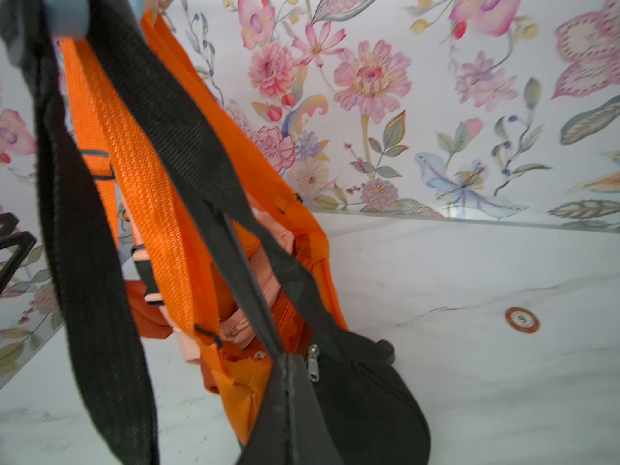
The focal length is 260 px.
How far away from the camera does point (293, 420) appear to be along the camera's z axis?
6.6 cm

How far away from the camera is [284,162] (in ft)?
2.313

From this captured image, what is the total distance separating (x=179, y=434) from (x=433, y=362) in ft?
1.308

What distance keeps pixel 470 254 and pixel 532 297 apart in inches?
4.29

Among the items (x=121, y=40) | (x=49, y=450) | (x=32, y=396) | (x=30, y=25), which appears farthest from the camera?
(x=32, y=396)

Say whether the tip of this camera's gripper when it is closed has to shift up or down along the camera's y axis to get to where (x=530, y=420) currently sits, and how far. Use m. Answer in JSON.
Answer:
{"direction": "down", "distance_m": 0.168}

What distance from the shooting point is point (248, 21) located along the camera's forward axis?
20.20 inches

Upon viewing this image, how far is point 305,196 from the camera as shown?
750 mm

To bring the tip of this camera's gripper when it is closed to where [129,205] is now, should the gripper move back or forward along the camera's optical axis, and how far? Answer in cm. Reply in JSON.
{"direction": "forward", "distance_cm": 4.9}

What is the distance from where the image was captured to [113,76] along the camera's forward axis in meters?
0.083

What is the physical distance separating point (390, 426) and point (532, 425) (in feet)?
0.680

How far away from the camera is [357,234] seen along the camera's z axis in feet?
2.068

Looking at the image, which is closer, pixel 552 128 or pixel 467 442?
pixel 467 442

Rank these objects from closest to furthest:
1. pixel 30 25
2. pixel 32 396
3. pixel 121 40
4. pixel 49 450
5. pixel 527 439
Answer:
pixel 30 25, pixel 121 40, pixel 527 439, pixel 49 450, pixel 32 396

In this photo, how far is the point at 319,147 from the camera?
2.121 feet

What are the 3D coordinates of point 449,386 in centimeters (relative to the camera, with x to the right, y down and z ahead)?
(19.3, 20.0, 39.1)

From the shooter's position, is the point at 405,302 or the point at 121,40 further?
the point at 405,302

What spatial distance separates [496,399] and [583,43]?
489 mm

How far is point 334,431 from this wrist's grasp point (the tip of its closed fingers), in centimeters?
21.7

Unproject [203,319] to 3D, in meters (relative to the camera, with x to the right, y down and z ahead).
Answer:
(-0.085, 0.064, 0.202)

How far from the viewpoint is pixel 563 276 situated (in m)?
0.477

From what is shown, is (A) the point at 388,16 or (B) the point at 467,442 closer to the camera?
(B) the point at 467,442

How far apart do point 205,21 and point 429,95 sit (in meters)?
0.495

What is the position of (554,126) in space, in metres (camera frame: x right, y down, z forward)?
(0.423, -0.172, 0.488)

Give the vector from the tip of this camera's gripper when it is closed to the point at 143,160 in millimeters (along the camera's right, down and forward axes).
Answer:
(-82, -84, 35)

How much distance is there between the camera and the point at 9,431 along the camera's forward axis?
43.5cm

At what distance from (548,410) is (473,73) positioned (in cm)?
47.6
